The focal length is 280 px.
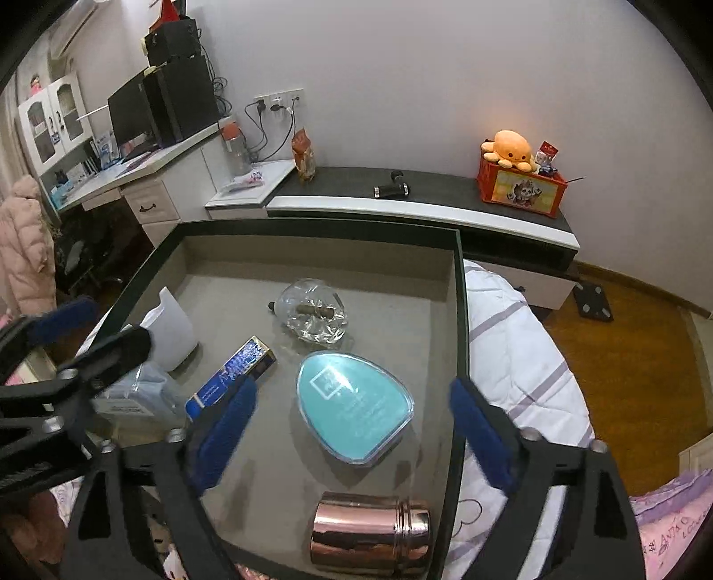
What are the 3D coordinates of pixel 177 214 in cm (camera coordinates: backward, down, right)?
(-85.9, -34.8, -66.5)

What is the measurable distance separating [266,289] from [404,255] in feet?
0.416

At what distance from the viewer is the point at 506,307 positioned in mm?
209

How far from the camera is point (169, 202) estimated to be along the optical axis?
2.654ft

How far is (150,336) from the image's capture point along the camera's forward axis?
0.100m

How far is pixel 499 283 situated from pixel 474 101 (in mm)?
972

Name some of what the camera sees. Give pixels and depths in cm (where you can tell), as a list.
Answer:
- copper-coloured can [370, 533]: 8.9 cm
- clear plastic box [138, 391]
- glass bottle [312, 315]
- long blue box [230, 379]
- white cup [172, 330]: 18.0 cm
- white striped cloth [513, 357]: 18.0 cm

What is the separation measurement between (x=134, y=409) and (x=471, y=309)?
0.264 meters

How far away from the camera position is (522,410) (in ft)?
0.506

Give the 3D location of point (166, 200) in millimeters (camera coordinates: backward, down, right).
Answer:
(-799, -393, -686)

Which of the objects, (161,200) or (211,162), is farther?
(211,162)

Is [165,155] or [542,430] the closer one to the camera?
[542,430]

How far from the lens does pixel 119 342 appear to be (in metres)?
0.083

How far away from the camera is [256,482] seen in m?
0.141

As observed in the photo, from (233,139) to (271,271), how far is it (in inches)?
43.20

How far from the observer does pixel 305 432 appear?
0.163 meters

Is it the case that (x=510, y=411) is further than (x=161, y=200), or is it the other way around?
(x=161, y=200)

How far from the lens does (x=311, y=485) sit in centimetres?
14.0
